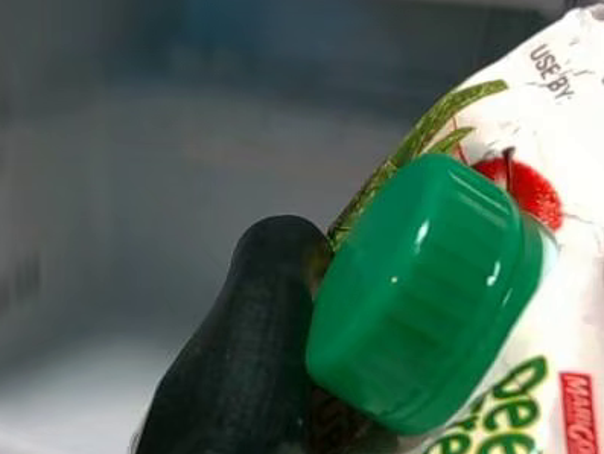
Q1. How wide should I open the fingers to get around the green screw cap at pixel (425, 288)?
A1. About 2.2 cm.

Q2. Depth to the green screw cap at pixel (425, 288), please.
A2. About 6.0 cm.

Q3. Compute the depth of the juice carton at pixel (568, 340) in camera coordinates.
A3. About 6.1 cm.

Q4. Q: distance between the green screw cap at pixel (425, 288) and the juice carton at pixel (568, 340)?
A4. About 1.5 cm.

